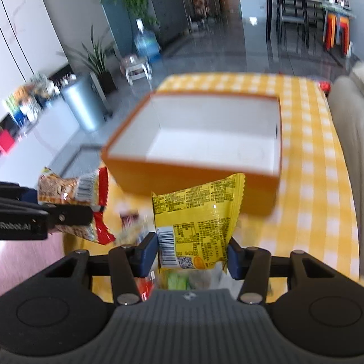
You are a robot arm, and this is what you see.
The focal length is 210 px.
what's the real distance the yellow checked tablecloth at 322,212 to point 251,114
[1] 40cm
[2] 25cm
2
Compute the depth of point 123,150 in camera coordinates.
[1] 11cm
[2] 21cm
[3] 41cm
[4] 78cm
3
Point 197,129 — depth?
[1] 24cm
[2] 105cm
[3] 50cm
3
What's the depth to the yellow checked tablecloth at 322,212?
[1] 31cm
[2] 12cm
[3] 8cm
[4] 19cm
1
